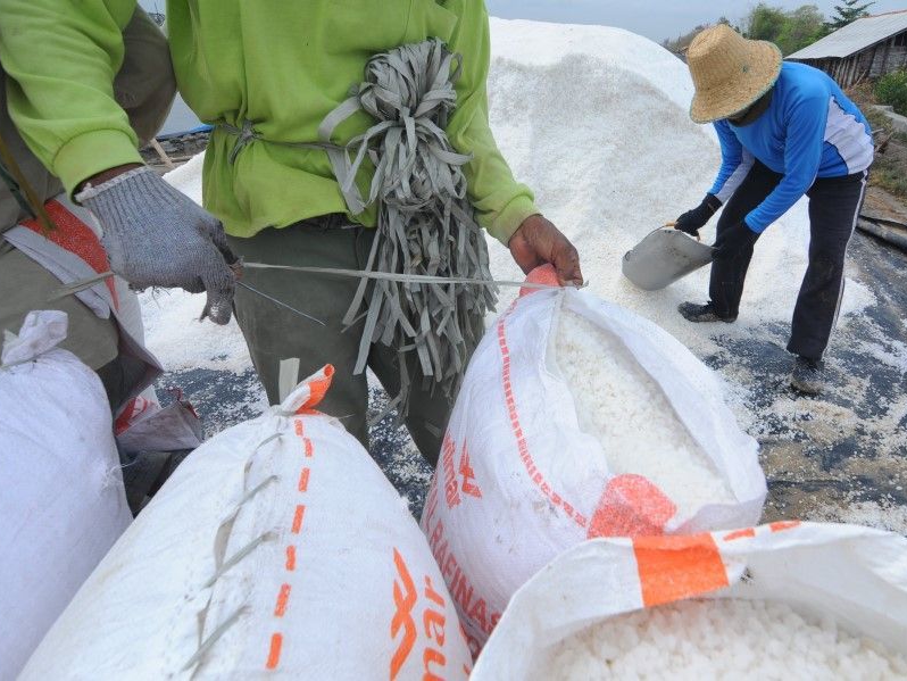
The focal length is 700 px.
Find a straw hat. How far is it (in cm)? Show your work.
Location: (730, 73)
Edges: (689, 113), (762, 40)
Size in pixels = √((762 − 689)² + (113 − 40)²) = 103 px
Real size ≈ 33.2 cm
Distance from the camera = focal length × real size / size in pixels = 700 × 33.2 / 103 = 225.6 cm
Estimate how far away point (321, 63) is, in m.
1.05
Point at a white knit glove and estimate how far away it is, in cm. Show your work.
Location: (163, 239)
Edges: (86, 185), (233, 298)
Size in pixels = √((233 − 86)² + (298 − 185)²) = 185 px
Real size ≈ 23.2 cm
Distance from the camera = focal length × real size / size in pixels = 700 × 23.2 / 185 = 87.8 cm
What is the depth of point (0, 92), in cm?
96.2
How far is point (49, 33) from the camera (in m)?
0.91
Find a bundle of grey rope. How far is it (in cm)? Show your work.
Location: (415, 214)
Edges: (394, 50), (439, 388)
Size in pixels = √((439 − 394)² + (388 − 50)²) = 341 px
Real size ≈ 57.6 cm
Distance from the camera = focal length × real size / size in pixels = 700 × 57.6 / 341 = 118.2 cm
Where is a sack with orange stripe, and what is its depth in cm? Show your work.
Location: (579, 446)
Edges: (425, 531), (712, 374)
Size in pixels = √((712 − 425)² + (531 − 374)²) = 327 px
Real size ≈ 41.5 cm
Distance from the camera = focal length × real size / size in pixels = 700 × 41.5 / 327 = 88.8 cm
